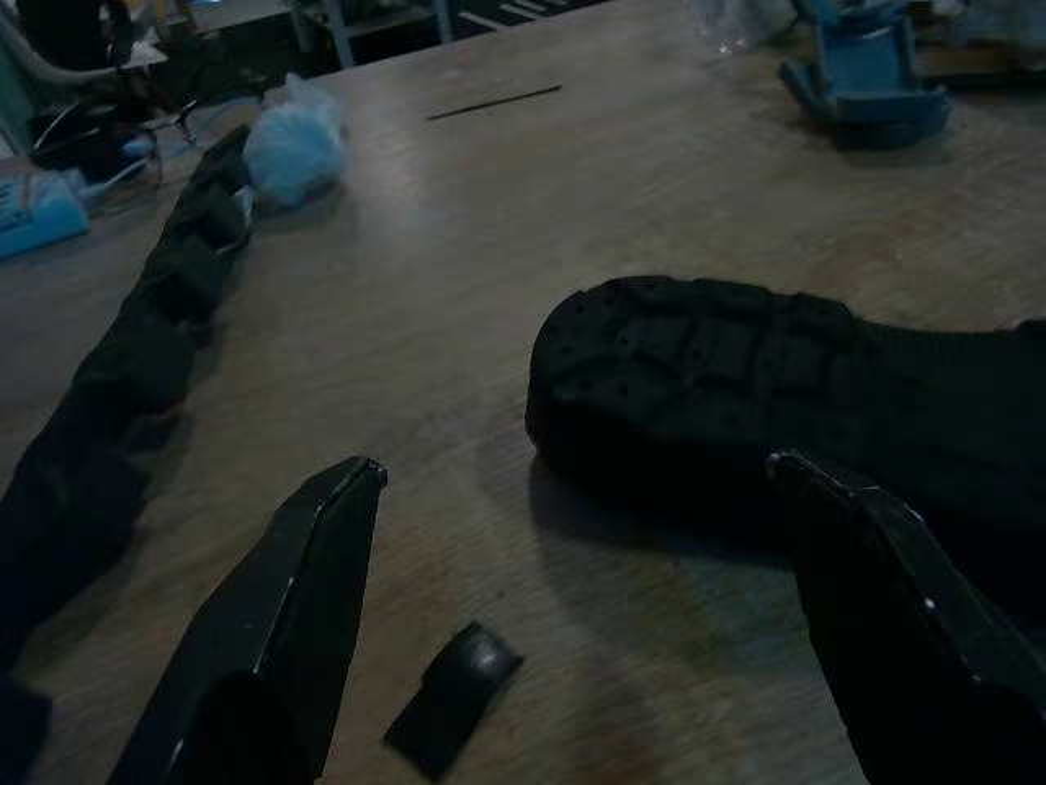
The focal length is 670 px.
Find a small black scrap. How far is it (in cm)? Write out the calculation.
Location: (453, 699)
Endpoints: (422, 679), (481, 719)
Size in pixels = √((481 − 422)² + (719 − 679)²) = 71 px
Actual size ≈ 1.8 cm
Depth = focal length × actual size ÷ size in pixels = 670 × 1.8 ÷ 71 = 17.0 cm
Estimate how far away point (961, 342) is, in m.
0.194
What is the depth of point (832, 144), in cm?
35.8
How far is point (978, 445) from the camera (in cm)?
16.3
